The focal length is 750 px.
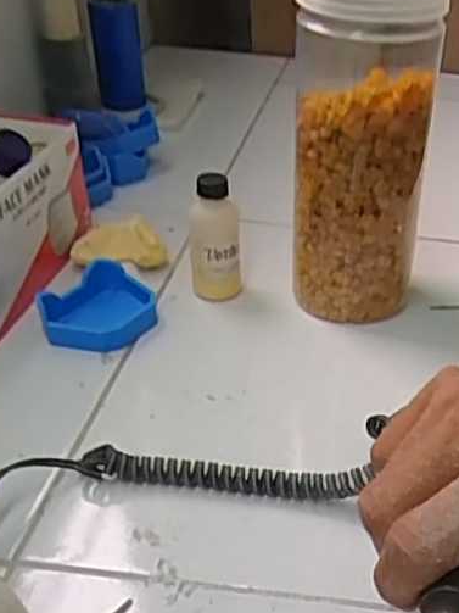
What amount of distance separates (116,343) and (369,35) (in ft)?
0.795

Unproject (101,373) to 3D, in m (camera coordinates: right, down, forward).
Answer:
(-0.083, 0.047, 0.511)

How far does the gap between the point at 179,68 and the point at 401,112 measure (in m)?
0.664

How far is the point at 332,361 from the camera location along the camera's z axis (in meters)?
0.511

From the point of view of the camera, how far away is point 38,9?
0.812m

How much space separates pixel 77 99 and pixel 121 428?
0.483 metres

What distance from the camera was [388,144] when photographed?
1.592 feet

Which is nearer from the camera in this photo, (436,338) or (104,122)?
(436,338)

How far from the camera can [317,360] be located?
0.514m

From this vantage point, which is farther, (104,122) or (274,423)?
(104,122)

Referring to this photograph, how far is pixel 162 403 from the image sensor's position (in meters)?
0.477

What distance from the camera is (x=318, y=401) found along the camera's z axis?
47.4 centimetres

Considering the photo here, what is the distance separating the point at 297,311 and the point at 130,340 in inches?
4.90

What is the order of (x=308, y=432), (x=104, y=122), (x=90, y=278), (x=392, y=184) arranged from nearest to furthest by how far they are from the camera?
(x=308, y=432) < (x=392, y=184) < (x=90, y=278) < (x=104, y=122)

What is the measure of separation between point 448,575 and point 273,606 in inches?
5.41

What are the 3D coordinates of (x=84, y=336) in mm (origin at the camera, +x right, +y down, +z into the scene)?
(-94, 24, 523)

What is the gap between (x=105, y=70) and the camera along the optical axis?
0.913 metres

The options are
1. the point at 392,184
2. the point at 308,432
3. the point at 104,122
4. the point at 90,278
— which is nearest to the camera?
the point at 308,432

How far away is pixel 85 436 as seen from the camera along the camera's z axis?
45.9 centimetres

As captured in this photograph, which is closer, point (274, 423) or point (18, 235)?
point (274, 423)

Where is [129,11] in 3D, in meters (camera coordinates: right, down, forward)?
(-0.096, -0.293, 0.887)

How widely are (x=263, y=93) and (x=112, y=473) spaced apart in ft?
2.307

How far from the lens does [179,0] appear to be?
1.418 meters
